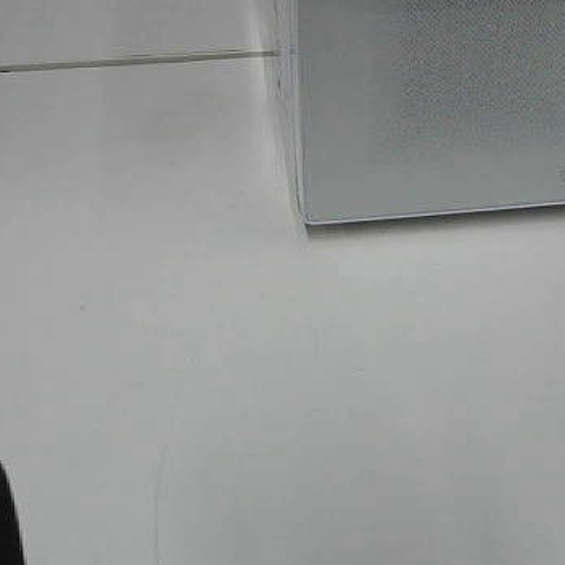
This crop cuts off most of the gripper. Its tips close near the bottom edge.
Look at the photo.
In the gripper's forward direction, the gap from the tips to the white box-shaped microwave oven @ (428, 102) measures 39.3 centimetres.
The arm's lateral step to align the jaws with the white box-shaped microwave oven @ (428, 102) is 6.2 centimetres to the right.
